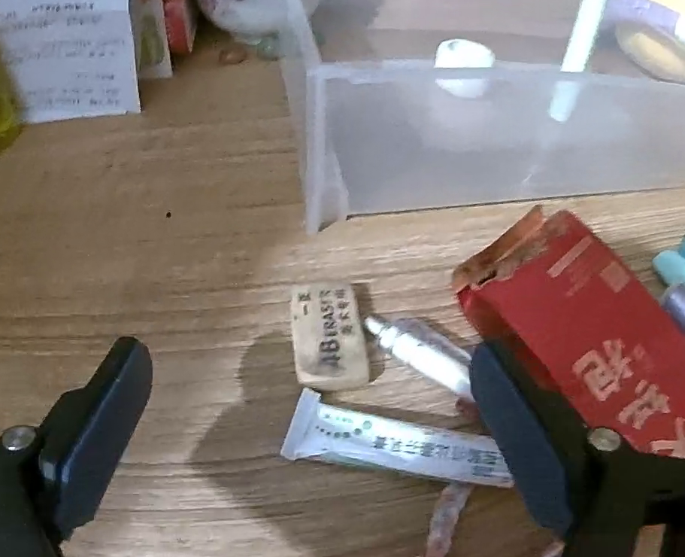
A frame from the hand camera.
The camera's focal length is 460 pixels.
### Determine the additional camera distance of the upright pale green tube at pixel (580, 36) over the white tube at pixel (401, 444).
0.084m

### How far is the red box at pixel (610, 335) from me, looking through this camera?
0.142m

### Depth to the eraser at pixel (328, 335), please.
0.157m

